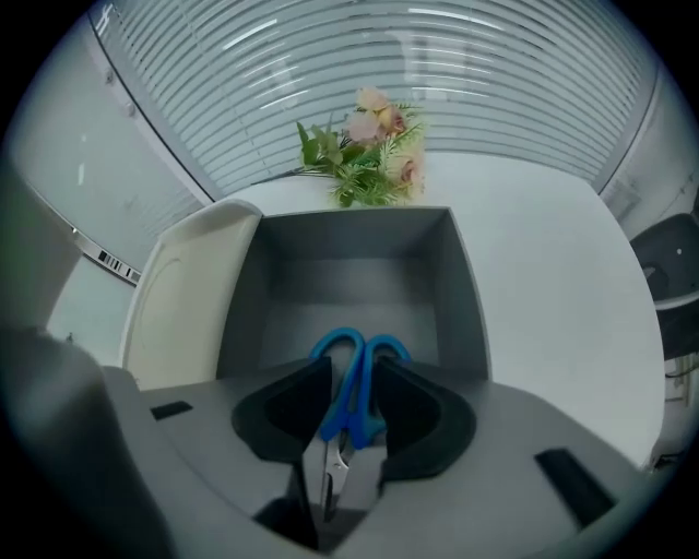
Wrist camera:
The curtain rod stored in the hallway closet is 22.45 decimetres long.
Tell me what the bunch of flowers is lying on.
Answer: The flowers are lying on the white table.
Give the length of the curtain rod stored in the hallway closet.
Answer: 22.45 decimetres
Determine whether the open grey box at (x=352, y=242) is located at a distance greater than 70 mm from the camera. Return JSON.
Answer: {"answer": true}
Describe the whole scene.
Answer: A gripper with black fingertips is at a pair of blue-handled scissors, with an open grey box just beyond. A cream tray is to the left of the box, and pink flowers with green leaves lie behind it on a white table. Window blinds fill the background.
Which is closer to where the photo was taken from, pixel (x=415, y=353) or pixel (x=430, y=186)? Return JSON.
Answer: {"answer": "pixel (x=415, y=353)"}
Would you say pixel (x=403, y=127) is behind pixel (x=262, y=253), depth-wise, from the camera's view? Return JSON.
Answer: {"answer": true}
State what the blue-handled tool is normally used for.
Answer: Cutting things such as paper
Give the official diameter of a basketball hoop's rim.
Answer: 18 inches (about 45.7 cm)
